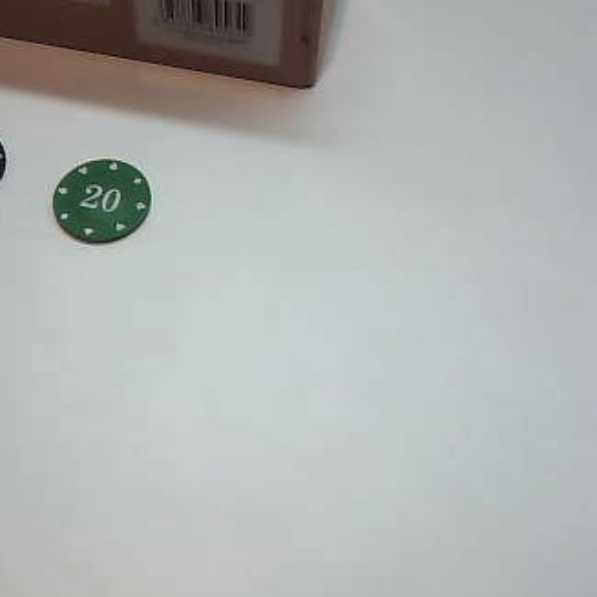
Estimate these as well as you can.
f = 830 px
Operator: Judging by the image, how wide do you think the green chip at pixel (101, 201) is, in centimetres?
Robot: Somewhere near 3.8 cm.
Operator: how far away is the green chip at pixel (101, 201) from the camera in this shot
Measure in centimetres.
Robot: It's 32.5 cm away.
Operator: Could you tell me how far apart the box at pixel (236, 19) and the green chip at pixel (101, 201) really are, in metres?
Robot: My estimate is 0.088 m.
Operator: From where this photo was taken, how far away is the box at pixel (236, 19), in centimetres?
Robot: I'd say 32.4 cm.
